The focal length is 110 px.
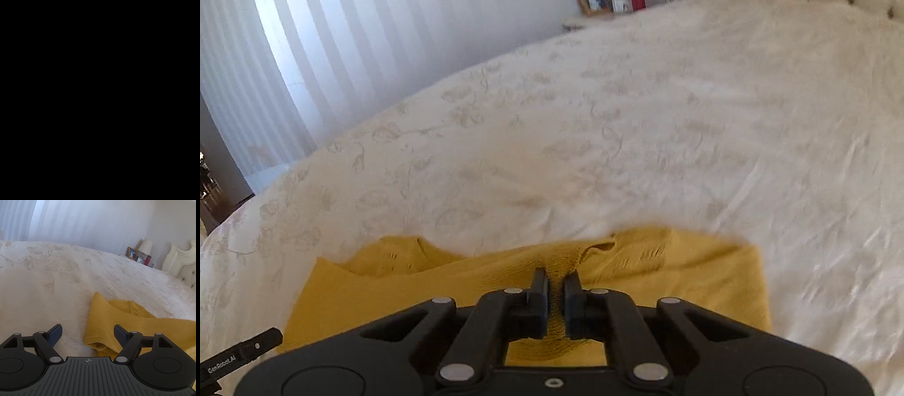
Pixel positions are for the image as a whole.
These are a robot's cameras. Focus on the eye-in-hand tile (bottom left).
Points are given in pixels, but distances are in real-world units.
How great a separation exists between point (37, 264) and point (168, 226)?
6.129 feet

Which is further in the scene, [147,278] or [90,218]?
[90,218]

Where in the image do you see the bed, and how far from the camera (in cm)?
[44,290], 22.1 cm

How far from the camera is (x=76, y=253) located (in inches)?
16.76

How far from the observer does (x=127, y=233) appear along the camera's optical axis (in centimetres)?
138.9

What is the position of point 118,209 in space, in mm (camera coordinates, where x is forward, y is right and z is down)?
(1083, 282, -1123)

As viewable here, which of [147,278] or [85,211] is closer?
[147,278]

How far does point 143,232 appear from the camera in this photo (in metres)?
1.515

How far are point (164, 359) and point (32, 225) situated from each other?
1.205 m

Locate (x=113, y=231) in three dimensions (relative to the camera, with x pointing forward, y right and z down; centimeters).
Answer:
(127.5, 21.6, -86.5)

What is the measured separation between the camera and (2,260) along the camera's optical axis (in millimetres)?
214

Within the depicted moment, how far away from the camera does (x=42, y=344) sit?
72 mm

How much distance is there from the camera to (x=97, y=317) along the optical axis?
0.644 feet

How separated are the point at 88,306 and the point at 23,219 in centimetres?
115.9

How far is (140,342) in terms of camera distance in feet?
0.276

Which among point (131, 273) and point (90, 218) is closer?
point (131, 273)

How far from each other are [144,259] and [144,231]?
59.9cm

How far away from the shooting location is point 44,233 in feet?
2.906
